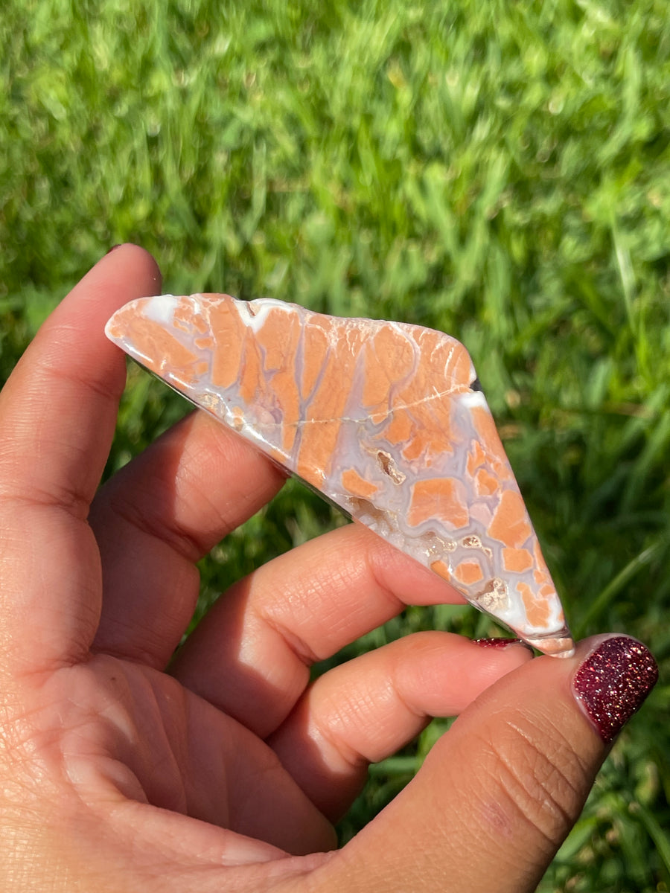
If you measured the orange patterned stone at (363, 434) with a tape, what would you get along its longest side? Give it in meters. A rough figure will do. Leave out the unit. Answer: 0.08
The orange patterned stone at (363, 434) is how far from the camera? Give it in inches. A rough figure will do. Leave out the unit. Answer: 7
